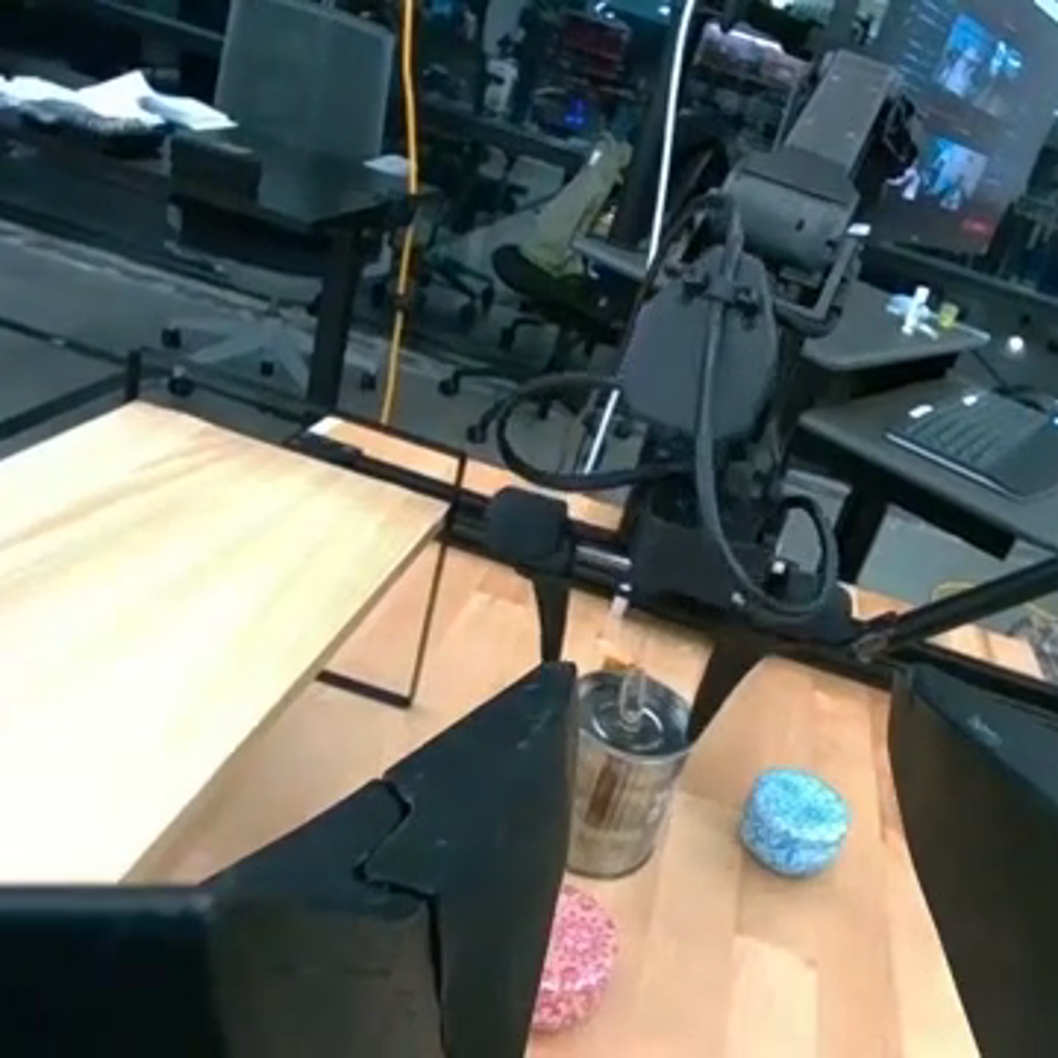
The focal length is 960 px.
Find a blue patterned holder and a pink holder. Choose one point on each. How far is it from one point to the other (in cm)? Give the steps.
Blue patterned holder: at (794, 824), depth ~ 56.0 cm
Pink holder: at (580, 959), depth ~ 43.4 cm
Gap in the image plane ~ 12.1 cm
Depth gap = 56.0 - 43.4 = 12.6 cm
Distance = sqrt(gap in the image plane**2 + depth gap**2) = sqrt(12.1**2 + 12.6**2) = 17.5 cm
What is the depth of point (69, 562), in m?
0.407
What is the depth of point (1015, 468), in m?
1.214
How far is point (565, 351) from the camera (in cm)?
341.0
